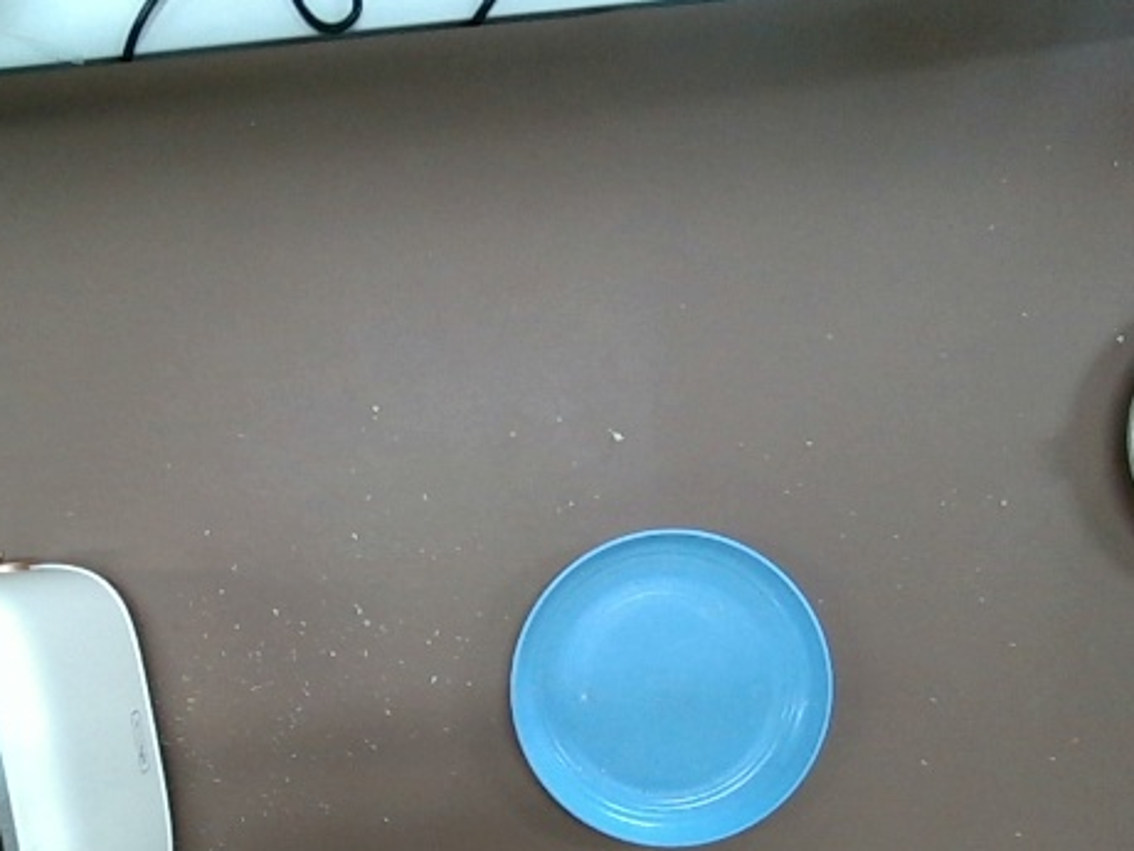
Operator: the blue plate how wide
A rough figure will do.
Robot: 20 centimetres.
